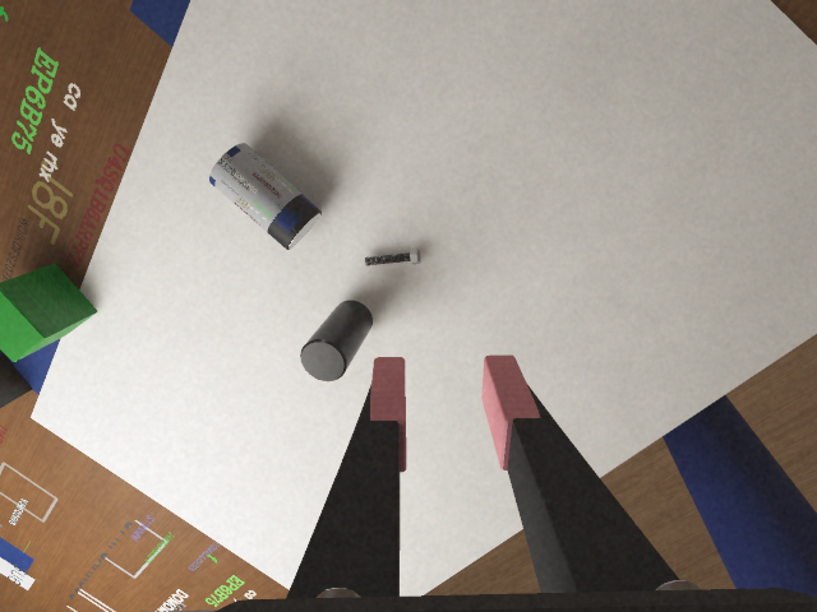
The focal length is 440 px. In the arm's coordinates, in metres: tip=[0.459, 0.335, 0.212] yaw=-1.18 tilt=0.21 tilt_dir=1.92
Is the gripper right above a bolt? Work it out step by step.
Bolt: at (396, 258)
Going straight down, the gripper lands at: (478, 220)
Error right in the image ≈ -0.052 m
Error up in the image ≈ -0.025 m
Image right, in the arm's axes = (cos(yaw), sin(yaw)) = (cos(-1.18), sin(-1.18)) = (0.381, -0.925)
Image up, in the arm's axes = (-sin(yaw), cos(yaw)) = (0.925, 0.381)
Move = error right × image right + error up × image up = -0.052 × (0.381, -0.925) + (-0.025) × (0.925, 0.381) = (-0.043, 0.039) m
New position = tip + move = (0.459, 0.335) + (-0.043, 0.039) = (0.416, 0.374) m
Length of the move = √((-0.043)² + 0.039²) = 0.058 m
Lined up (within 0.02 m)? 0.058 ≥ 0.02, so no
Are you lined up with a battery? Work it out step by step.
Battery: at (264, 195)
Going straight down, the gripper lands at: (478, 220)
Error right in the image ≈ -0.125 m
Error up in the image ≈ 0.018 m
Image right, in the arm's axes = (cos(yaw), sin(yaw)) = (cos(-1.18), sin(-1.18)) = (0.381, -0.925)
Image up, in the arm's axes = (-sin(yaw), cos(yaw)) = (0.925, 0.381)
Move = error right × image right + error up × image up = -0.125 × (0.381, -0.925) + 0.018 × (0.925, 0.381) = (-0.031, 0.122) m
New position = tip + move = (0.459, 0.335) + (-0.031, 0.122) = (0.428, 0.457) m
Length of the move = √((-0.031)² + 0.122²) = 0.126 m
Lined up (within 0.02 m)? 0.126 ≥ 0.02, so no
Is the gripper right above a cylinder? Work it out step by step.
Cylinder: at (336, 341)
Going straight down, the gripper lands at: (478, 220)
Error right in the image ≈ -0.078 m
Error up in the image ≈ -0.062 m
Image right, in the arm's axes = (cos(yaw), sin(yaw)) = (cos(-1.18), sin(-1.18)) = (0.381, -0.925)
Image up, in the arm's axes = (-sin(yaw), cos(yaw)) = (0.925, 0.381)
Move = error right × image right + error up × image up = -0.078 × (0.381, -0.925) + (-0.062) × (0.925, 0.381) = (-0.087, 0.049) m
New position = tip + move = (0.459, 0.335) + (-0.087, 0.049) = (0.372, 0.384) m
Length of the move = √((-0.087)² + 0.049²) = 0.100 m
Lined up (within 0.02 m)? 0.100 ≥ 0.02, so no
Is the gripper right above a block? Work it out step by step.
Block: at (40, 310)
Going straight down, the gripper lands at: (478, 220)
Error right in the image ≈ -0.315 m
Error up in the image ≈ -0.069 m
Image right, in the arm's axes = (cos(yaw), sin(yaw)) = (cos(-1.18), sin(-1.18)) = (0.381, -0.925)
Image up, in the arm's axes = (-sin(yaw), cos(yaw)) = (0.925, 0.381)
Move = error right × image right + error up × image up = -0.315 × (0.381, -0.925) + (-0.069) × (0.925, 0.381) = (-0.184, 0.265) m
New position = tip + move = (0.459, 0.335) + (-0.184, 0.265) = (0.275, 0.600) m
Length of the move = √((-0.184)² + 0.265²) = 0.323 m
Lined up (within 0.02 m)? 0.323 ≥ 0.02, so no
